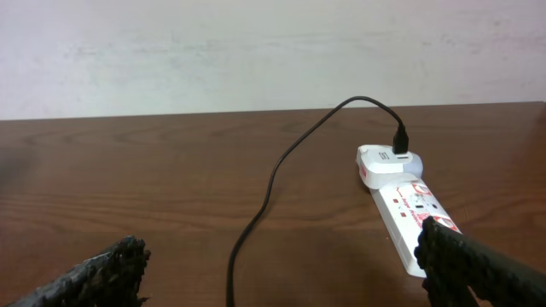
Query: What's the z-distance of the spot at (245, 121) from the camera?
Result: Approx. 57.9 centimetres.
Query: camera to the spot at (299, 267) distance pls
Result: Approx. 27.7 centimetres.
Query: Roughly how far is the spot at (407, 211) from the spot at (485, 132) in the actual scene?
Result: Approx. 32.4 centimetres.
